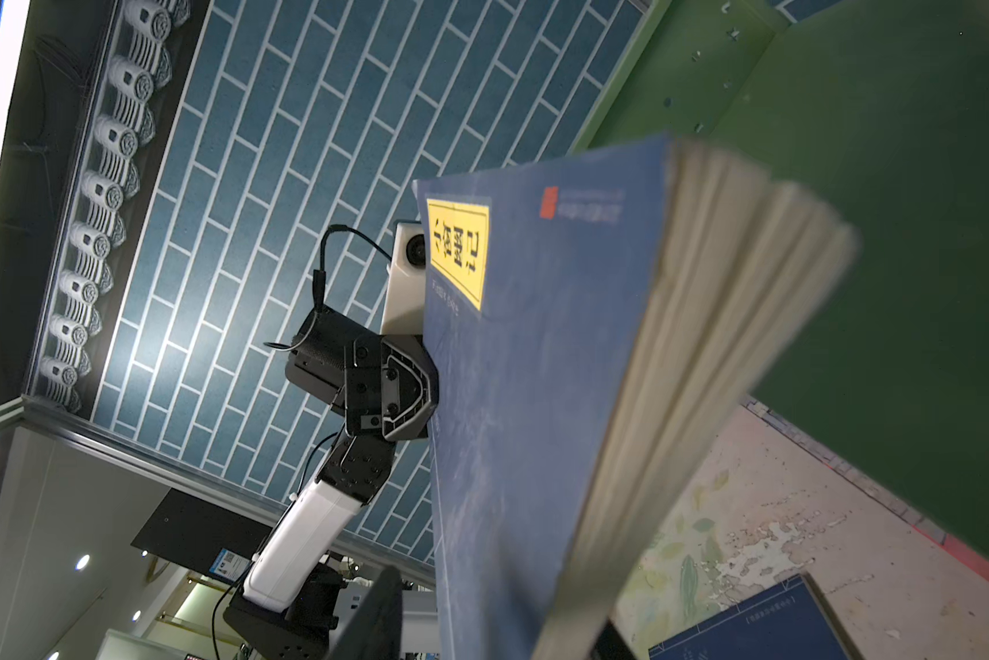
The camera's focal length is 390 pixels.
Lining up the fingers on the dark blue book at (619, 293) means moving them 1 inch right and 3 inches up.
